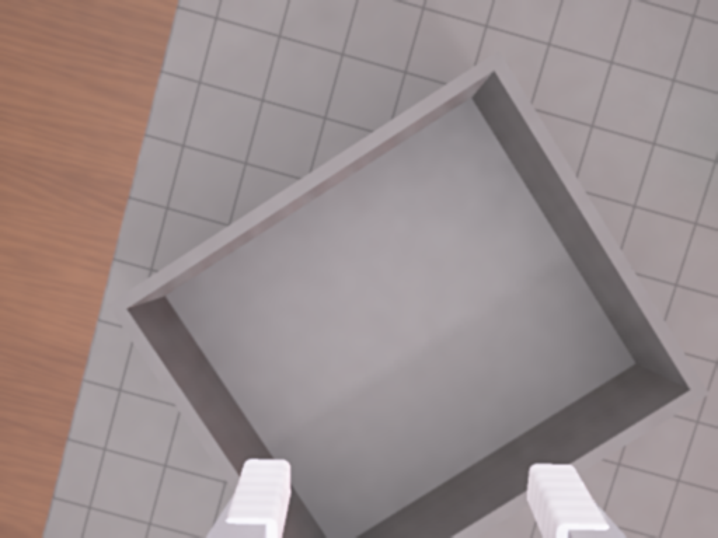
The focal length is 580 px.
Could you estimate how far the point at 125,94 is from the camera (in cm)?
125.8

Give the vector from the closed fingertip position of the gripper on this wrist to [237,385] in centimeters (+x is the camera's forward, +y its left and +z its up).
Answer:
(22.1, 8.2, -2.5)

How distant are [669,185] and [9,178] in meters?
1.339

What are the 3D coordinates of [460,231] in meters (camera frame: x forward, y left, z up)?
(0.335, -0.059, 0.022)

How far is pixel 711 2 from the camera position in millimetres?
329

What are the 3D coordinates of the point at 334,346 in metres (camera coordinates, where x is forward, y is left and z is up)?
(0.340, 0.014, -0.046)

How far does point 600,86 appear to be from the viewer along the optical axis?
333 mm

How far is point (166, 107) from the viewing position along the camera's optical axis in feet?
1.094

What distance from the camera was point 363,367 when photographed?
340 mm

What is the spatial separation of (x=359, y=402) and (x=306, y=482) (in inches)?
2.28

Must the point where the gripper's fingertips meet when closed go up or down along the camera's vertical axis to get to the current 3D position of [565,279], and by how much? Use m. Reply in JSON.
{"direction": "up", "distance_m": 0.038}

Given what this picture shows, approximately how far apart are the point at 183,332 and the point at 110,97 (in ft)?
3.631

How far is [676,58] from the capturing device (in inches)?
13.05

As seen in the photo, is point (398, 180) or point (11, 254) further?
point (11, 254)

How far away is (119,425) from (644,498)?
31.8 centimetres

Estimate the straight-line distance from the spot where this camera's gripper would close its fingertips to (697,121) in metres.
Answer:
0.311

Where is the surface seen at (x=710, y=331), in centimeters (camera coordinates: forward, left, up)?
(34.2, -20.7, -3.7)

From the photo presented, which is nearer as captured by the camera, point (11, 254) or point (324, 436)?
point (324, 436)

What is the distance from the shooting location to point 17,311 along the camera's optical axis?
1289 millimetres

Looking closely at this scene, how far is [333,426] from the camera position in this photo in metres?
0.343

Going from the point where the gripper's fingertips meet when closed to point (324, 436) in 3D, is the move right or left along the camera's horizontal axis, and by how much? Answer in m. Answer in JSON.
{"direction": "left", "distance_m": 0.031}

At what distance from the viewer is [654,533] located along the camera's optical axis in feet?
1.148

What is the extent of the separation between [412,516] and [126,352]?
192 millimetres

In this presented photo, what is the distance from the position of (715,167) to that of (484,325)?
16.2 cm
